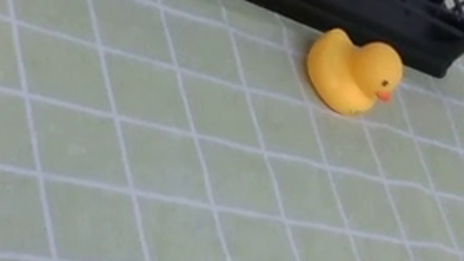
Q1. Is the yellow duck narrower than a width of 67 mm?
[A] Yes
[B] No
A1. A

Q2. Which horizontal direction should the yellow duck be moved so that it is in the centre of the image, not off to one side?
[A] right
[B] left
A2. B

